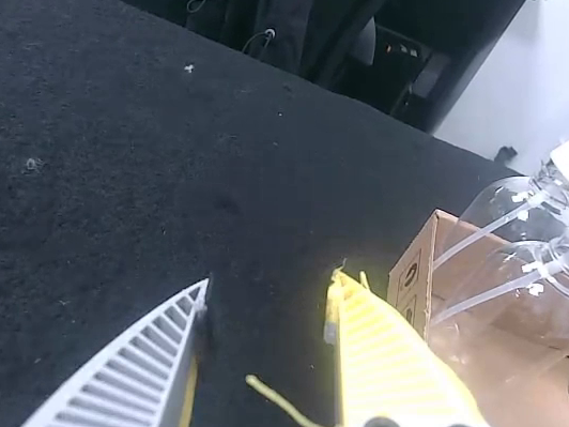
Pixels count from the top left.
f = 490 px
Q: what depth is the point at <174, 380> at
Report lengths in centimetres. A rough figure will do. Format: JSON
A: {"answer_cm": 9}
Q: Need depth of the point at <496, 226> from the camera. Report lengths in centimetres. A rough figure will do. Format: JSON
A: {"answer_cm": 19}
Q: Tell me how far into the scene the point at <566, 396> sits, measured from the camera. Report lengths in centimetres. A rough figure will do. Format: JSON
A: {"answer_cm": 26}
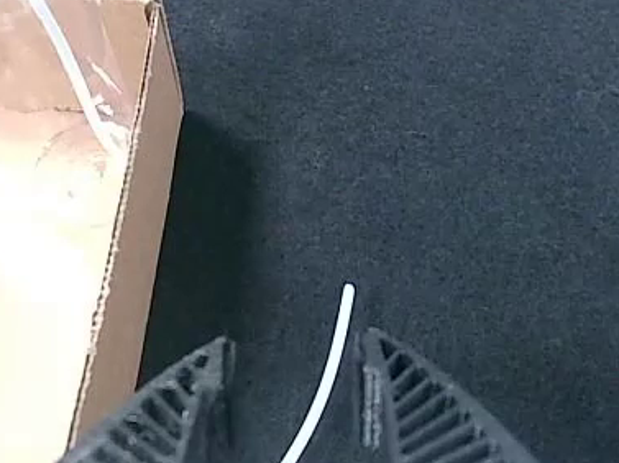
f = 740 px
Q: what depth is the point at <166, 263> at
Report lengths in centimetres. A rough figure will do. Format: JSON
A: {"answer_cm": 23}
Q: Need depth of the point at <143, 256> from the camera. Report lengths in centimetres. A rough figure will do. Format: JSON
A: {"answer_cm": 20}
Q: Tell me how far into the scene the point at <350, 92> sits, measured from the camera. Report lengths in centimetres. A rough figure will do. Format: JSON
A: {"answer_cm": 26}
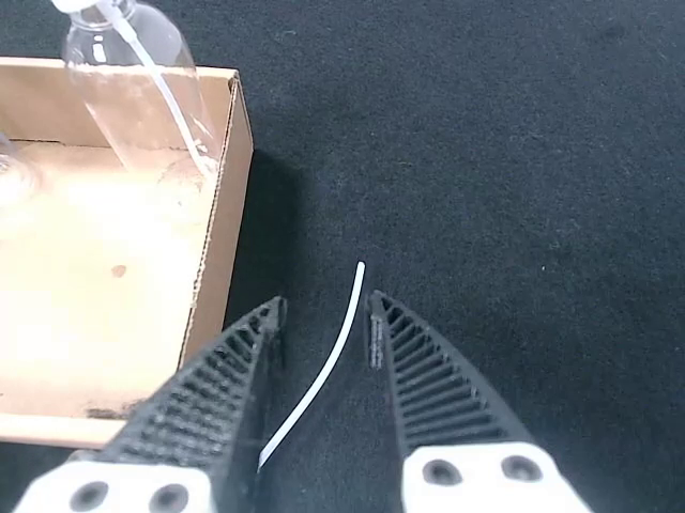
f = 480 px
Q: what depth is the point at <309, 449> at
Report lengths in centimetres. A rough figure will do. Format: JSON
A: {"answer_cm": 19}
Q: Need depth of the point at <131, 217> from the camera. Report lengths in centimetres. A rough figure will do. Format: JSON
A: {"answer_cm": 24}
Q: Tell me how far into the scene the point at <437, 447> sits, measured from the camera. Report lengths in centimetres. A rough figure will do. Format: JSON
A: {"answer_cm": 9}
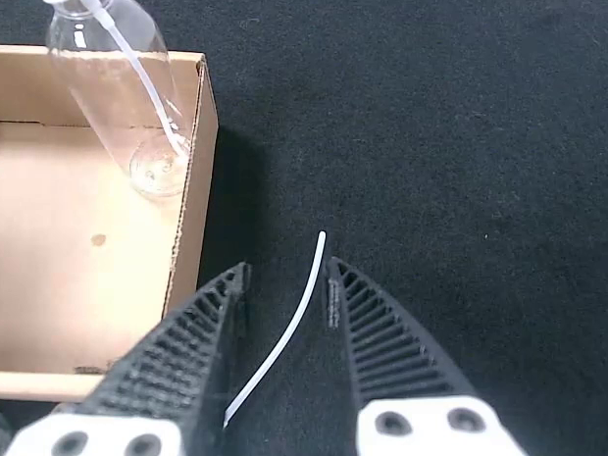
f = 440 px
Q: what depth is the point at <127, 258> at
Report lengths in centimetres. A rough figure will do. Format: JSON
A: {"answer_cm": 22}
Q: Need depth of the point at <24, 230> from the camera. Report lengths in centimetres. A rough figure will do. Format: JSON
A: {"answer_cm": 22}
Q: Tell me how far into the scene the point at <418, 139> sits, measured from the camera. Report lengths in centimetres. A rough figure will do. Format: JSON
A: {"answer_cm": 24}
